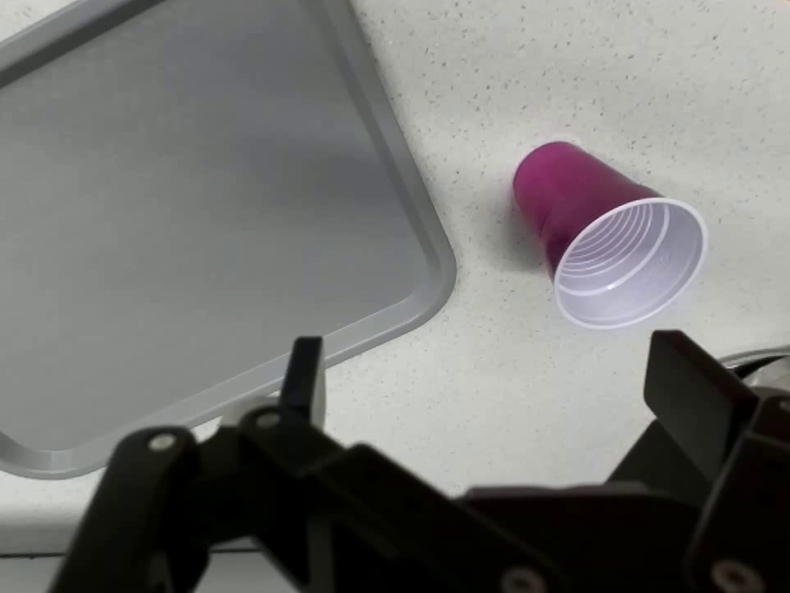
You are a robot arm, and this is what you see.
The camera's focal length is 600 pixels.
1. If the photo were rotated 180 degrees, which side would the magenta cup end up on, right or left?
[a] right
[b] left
b
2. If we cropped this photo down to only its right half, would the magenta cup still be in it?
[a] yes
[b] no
a
